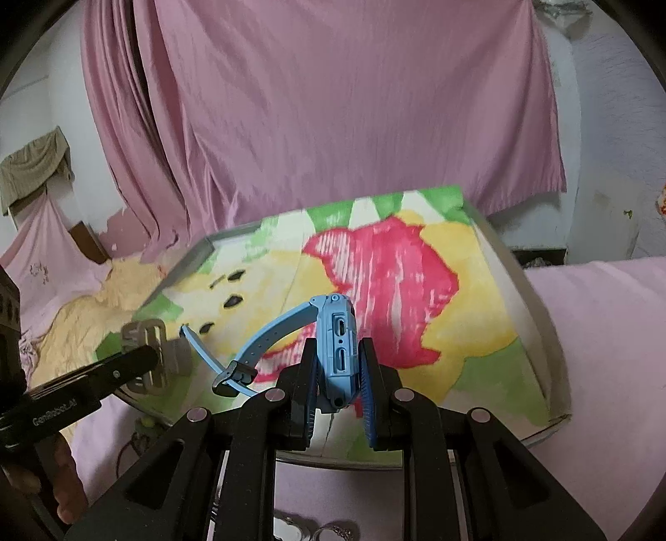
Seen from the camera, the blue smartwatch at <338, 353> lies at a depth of 10.0 cm.
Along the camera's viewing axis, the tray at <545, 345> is 10.4 cm out.
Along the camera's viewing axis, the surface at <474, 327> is 15.7 cm out.
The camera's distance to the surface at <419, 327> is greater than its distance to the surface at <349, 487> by 7.1 cm.
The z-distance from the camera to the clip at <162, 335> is 16.8 cm.
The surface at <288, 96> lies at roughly 68.9 cm from the camera.
